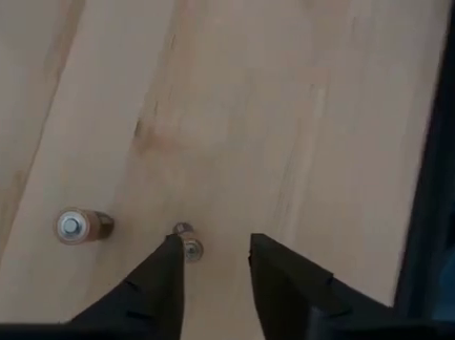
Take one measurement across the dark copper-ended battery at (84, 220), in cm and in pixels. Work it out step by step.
Physical span ≈ 1.2 cm
Opposite edges: (84, 209), (84, 241)
Apparent span = 241 − 209 = 32 px
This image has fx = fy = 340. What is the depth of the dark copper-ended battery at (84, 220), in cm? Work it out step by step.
Depth = focal length × physical span ÷ apparent span = 340 × 1.2 ÷ 32 = 12.8 cm
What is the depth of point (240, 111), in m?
0.18
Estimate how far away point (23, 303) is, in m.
0.17
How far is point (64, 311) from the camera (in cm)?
16.8
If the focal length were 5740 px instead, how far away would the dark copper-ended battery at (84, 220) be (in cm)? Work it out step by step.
Depth = focal length × physical span ÷ apparent span = 5740 × 1.2 ÷ 32 = 215.2 cm
